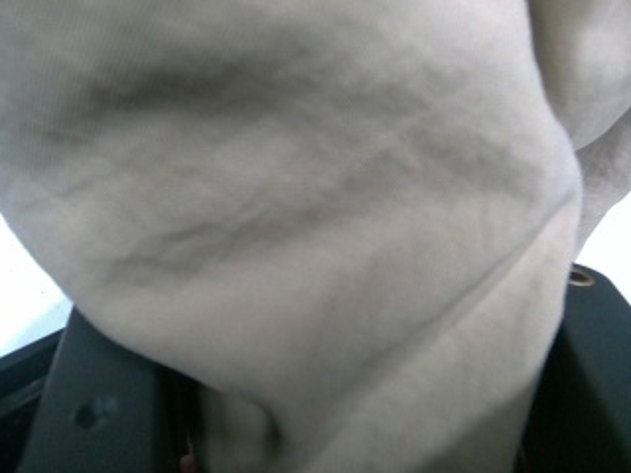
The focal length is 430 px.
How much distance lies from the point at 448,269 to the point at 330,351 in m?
0.02

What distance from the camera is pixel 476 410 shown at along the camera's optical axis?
7.0 centimetres

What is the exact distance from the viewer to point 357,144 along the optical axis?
0.232 feet

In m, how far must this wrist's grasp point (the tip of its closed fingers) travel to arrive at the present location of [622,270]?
0.23

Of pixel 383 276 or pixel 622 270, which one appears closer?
pixel 383 276

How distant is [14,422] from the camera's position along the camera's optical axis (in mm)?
65

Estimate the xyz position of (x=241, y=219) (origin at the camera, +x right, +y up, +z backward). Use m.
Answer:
(-0.012, 0.003, -0.069)

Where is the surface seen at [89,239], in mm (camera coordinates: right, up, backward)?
(-37, 0, -69)

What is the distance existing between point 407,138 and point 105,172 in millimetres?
50

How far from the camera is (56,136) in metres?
0.07

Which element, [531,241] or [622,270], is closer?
[531,241]

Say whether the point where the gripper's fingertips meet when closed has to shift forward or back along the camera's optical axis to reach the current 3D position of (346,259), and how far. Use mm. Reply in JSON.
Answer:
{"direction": "back", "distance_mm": 38}

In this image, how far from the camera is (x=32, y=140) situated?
0.221 ft

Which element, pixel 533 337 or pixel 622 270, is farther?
pixel 622 270

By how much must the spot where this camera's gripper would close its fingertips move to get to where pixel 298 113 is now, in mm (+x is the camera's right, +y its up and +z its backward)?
(-4, 16, 38)

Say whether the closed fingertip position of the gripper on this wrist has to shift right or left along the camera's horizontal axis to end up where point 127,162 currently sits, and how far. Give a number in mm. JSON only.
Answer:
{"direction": "left", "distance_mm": 32}

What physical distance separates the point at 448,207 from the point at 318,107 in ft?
0.09

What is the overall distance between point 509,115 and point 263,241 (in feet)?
0.15

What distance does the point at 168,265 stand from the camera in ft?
0.23

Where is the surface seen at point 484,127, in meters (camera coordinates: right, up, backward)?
(0.028, 0.018, -0.071)

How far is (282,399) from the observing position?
68 mm

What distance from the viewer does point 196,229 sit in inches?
2.69

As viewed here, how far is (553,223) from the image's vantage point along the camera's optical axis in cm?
7.4

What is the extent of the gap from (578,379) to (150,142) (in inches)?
2.95
